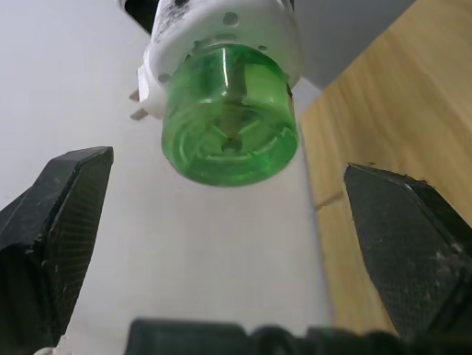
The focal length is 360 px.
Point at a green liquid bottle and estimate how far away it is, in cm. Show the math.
Position in the image: (230, 133)
Edge pixels: (230, 45), (230, 185)
Apparent size = 185 - 45 = 140 px
Physical size ≈ 4.9 cm
Distance from the camera = focal length × physical size / apparent size = 360 × 4.9 / 140 = 12.6 cm
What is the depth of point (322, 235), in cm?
50.3
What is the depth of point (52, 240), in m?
0.064
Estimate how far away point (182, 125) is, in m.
0.111
